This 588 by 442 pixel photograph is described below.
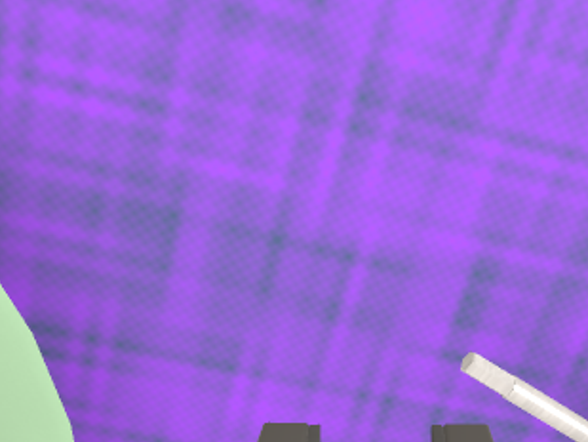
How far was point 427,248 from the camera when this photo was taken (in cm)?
13.3

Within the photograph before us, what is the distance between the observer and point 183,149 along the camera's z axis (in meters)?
0.129

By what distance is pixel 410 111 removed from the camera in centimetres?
12.2

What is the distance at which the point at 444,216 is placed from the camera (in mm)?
130

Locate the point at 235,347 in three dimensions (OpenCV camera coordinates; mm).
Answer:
(-12, 26, 146)

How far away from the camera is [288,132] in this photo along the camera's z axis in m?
0.126

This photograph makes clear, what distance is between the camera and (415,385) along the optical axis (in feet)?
0.481

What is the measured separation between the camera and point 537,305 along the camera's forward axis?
136 mm

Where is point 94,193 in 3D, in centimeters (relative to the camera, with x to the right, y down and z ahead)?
(-3.6, -0.5, 13.4)

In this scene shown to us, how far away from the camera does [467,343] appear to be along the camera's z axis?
141mm

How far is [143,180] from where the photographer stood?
0.132 meters
